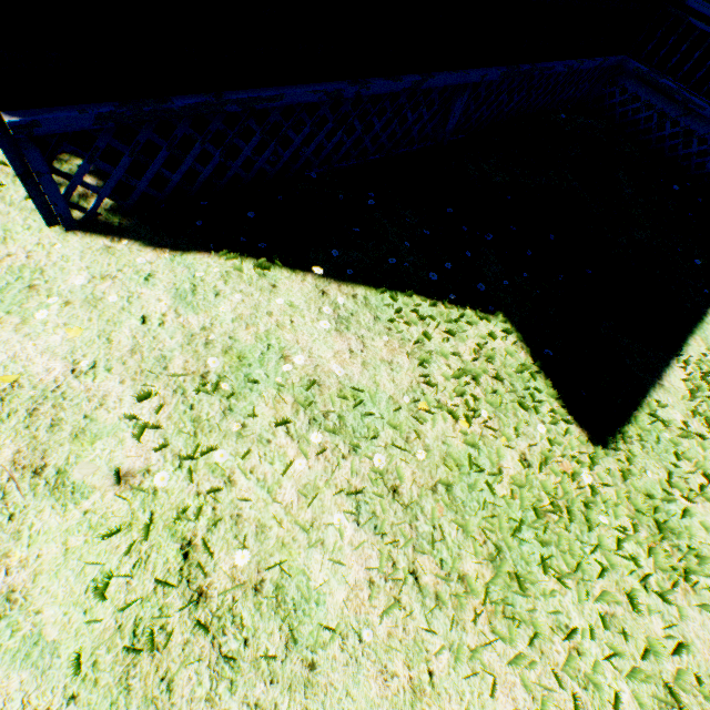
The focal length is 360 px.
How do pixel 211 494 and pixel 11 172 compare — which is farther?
pixel 11 172

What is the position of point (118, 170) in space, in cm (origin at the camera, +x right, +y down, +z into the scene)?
(-196, -153, 294)

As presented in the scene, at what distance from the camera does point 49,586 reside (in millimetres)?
1742

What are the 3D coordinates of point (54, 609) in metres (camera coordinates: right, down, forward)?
(-1.44, 1.22, 1.71)

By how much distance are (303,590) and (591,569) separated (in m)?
1.98

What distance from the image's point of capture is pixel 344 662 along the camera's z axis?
1864 millimetres

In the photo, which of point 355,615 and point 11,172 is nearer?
point 355,615

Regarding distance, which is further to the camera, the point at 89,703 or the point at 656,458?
the point at 656,458

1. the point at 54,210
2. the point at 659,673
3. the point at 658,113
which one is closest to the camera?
the point at 659,673

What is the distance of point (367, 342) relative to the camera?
9.83ft

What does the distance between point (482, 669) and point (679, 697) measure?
1.27 metres

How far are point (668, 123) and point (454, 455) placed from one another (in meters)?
8.82

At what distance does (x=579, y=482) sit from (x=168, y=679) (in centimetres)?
284

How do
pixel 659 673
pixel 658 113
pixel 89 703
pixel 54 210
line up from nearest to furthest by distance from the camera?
pixel 89 703 < pixel 659 673 < pixel 54 210 < pixel 658 113

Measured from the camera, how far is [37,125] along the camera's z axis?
227 centimetres

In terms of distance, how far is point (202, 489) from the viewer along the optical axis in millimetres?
2107

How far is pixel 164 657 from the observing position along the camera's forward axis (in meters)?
1.71

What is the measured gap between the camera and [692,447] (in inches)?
134

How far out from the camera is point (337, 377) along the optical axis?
2.71 metres

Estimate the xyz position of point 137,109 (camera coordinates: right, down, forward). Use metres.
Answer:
(-1.56, -1.76, 2.54)

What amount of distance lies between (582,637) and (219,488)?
240 centimetres

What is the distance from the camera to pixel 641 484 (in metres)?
3.02

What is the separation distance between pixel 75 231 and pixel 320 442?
9.01 feet
